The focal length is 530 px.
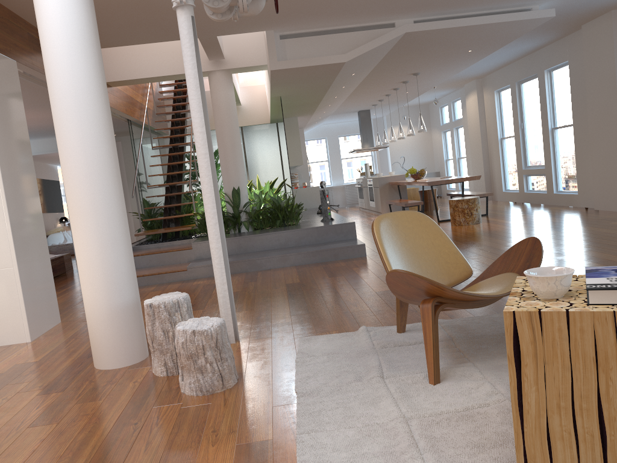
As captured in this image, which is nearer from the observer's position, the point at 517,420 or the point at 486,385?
the point at 517,420

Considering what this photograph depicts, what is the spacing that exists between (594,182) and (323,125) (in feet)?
30.4

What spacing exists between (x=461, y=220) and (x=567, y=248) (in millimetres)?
2873

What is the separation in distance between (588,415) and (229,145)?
246 inches

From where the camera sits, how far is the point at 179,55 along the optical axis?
7.11 metres

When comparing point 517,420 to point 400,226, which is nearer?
point 517,420

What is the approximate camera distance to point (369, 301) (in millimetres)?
4115

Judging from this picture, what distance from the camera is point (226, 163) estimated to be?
7.31 meters

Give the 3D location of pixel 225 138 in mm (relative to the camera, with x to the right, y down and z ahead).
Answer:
(-1127, -1258, 7267)

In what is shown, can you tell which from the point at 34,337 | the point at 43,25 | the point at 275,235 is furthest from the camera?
the point at 275,235

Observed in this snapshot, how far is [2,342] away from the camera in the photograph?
4132mm

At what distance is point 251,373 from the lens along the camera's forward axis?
2849mm

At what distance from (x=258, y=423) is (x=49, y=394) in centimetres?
138

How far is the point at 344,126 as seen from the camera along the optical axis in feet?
52.9

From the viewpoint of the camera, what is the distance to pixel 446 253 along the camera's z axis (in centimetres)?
304

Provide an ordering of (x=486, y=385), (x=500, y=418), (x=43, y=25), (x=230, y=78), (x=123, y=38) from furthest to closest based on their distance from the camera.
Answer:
(x=230, y=78) → (x=123, y=38) → (x=43, y=25) → (x=486, y=385) → (x=500, y=418)

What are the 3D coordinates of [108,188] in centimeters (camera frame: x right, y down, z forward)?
(-119, -26, 317)

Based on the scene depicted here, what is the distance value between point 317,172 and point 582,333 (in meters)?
14.9

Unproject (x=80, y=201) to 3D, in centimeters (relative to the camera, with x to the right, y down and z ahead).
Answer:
(-133, -17, 312)

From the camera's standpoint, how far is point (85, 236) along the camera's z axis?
3138 millimetres

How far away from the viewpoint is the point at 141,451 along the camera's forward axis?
83.3 inches

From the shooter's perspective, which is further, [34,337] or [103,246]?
[34,337]

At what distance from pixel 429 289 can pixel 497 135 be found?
387 inches
